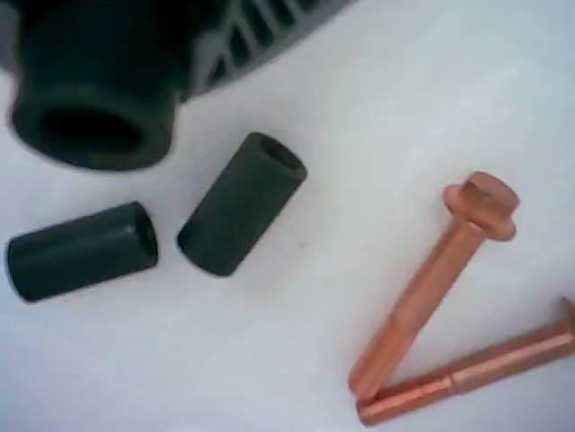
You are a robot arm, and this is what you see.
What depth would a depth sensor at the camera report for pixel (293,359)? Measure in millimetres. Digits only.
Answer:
185
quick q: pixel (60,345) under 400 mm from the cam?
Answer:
Yes
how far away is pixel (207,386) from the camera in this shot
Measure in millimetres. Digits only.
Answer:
182
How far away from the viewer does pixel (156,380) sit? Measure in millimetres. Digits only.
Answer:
181
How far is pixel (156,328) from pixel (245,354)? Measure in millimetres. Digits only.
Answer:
42
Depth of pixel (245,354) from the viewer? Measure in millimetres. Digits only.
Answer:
185
